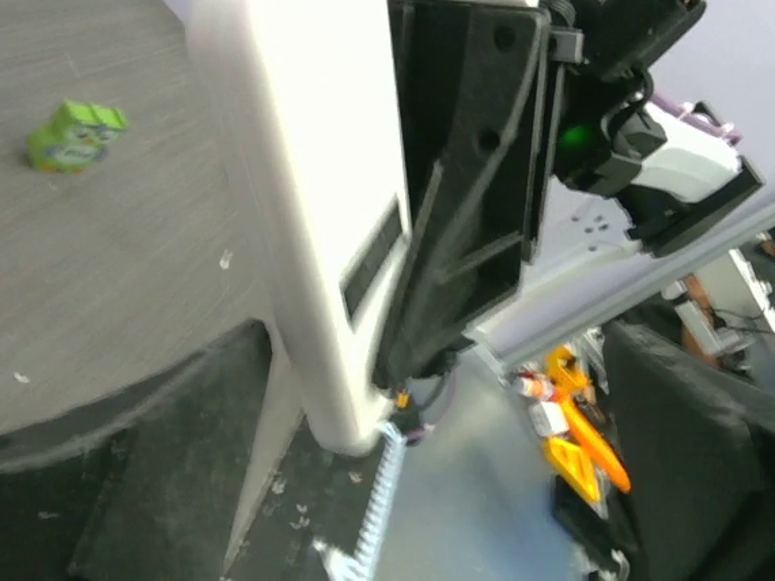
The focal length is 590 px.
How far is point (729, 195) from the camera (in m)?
0.526
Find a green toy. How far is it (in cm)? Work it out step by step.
Pixel: (70, 142)
Edges: (43, 169), (105, 108)
Apparent size = sqrt((105 - 43)^2 + (169 - 108)^2) = 87 px
Physical size: about 7.3 cm
Depth = focal length * physical size / apparent size = 590 * 7.3 / 87 = 49.5 cm
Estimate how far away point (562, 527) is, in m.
0.864
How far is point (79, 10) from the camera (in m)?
0.619
